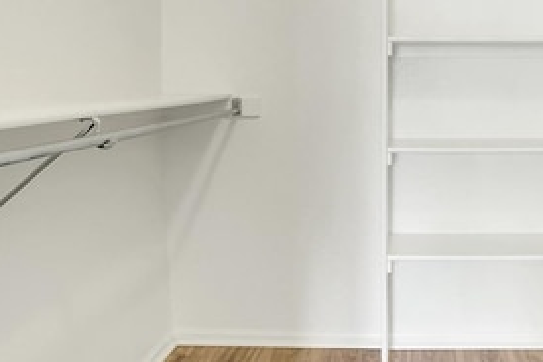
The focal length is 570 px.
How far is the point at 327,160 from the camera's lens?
2190 mm

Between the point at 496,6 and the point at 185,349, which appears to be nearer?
the point at 496,6

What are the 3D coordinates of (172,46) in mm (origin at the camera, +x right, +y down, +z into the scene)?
(-370, -527, 2264)

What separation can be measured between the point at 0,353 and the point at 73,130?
1.77 feet

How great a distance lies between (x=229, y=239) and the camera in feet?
7.65

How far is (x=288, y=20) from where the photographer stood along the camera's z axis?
214 centimetres

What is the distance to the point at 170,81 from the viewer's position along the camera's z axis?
90.3 inches

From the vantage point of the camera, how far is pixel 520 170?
2.02 m

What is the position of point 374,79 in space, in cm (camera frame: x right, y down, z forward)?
(39, -38, 209)

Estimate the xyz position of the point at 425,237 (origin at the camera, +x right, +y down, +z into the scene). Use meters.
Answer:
(0.58, 0.21, 2.11)

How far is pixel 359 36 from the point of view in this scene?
208cm

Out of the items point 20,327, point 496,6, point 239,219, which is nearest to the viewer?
point 20,327

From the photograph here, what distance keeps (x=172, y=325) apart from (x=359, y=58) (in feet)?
4.12

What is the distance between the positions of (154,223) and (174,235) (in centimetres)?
13

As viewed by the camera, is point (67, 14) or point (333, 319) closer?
point (67, 14)

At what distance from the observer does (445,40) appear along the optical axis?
1727mm

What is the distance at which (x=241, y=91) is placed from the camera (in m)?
2.23

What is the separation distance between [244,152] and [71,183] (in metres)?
0.69

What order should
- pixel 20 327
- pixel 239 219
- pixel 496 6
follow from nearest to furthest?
1. pixel 20 327
2. pixel 496 6
3. pixel 239 219

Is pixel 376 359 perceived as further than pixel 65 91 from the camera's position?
Yes

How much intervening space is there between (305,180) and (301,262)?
0.31 m

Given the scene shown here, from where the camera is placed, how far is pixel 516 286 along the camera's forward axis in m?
2.10

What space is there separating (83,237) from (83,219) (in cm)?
5
